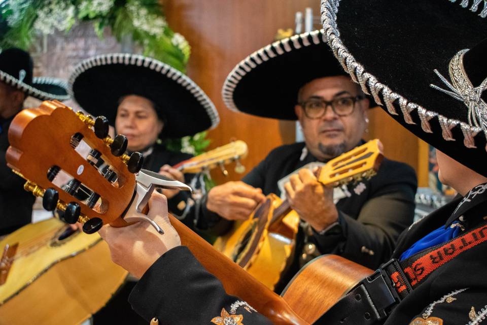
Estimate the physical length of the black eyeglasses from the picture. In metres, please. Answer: About 0.14 meters.
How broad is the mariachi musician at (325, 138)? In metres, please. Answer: 0.57 meters or so.
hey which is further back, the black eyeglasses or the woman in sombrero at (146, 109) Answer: It would be the woman in sombrero.
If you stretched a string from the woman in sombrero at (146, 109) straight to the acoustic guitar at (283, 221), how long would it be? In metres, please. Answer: ~0.66 meters
